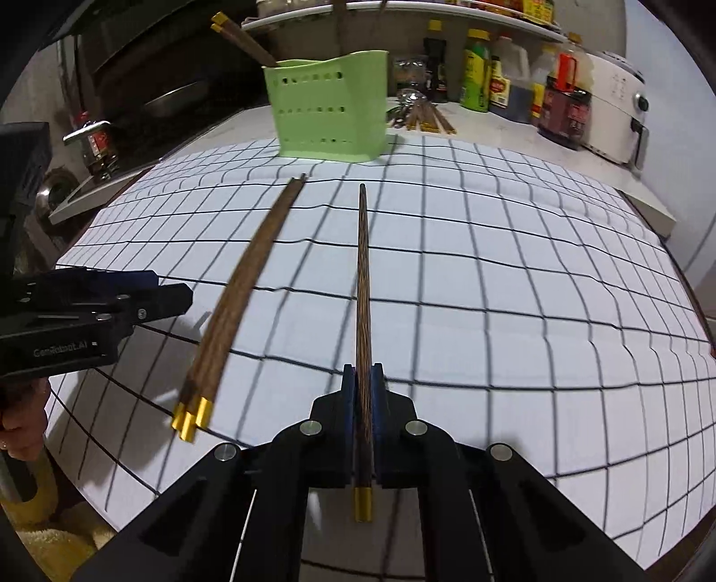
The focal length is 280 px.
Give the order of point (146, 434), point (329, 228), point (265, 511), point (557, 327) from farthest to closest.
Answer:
point (329, 228) → point (557, 327) → point (146, 434) → point (265, 511)

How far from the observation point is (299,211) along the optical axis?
0.735 feet

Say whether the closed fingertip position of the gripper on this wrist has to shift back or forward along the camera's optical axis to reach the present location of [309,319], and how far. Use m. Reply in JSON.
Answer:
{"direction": "forward", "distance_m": 0.026}

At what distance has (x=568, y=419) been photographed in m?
0.107

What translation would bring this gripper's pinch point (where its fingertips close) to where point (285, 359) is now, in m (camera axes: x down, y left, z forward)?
(-0.008, 0.041, 0.010)

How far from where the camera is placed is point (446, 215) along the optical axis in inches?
8.43

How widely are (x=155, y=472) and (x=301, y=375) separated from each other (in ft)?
0.341

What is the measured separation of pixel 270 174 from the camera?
276mm

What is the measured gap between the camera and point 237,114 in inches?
25.44

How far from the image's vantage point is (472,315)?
5.93 inches

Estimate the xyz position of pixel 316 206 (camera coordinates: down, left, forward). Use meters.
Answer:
(-0.086, 0.039, 0.227)

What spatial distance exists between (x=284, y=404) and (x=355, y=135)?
0.277m

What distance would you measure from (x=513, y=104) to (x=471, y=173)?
0.484m

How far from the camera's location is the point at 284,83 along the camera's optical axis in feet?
0.763

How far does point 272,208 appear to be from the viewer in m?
0.230

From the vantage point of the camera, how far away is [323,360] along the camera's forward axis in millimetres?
139

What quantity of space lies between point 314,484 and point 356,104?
31.4cm

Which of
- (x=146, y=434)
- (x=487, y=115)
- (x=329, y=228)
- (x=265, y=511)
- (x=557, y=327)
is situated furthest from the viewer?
(x=487, y=115)

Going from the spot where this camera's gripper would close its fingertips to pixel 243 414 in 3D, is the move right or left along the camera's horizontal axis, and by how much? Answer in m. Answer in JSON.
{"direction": "left", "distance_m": 0.060}

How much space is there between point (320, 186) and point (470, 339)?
0.198 metres

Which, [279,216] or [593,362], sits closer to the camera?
[593,362]

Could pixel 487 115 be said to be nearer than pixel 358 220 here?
No

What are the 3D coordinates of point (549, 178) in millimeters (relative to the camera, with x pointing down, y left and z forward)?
(-173, -255, 282)

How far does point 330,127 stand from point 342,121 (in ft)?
0.059

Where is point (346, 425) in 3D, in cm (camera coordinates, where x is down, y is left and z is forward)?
(3.6, 0.5, 7.8)

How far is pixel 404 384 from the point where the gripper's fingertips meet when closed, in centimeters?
2.0
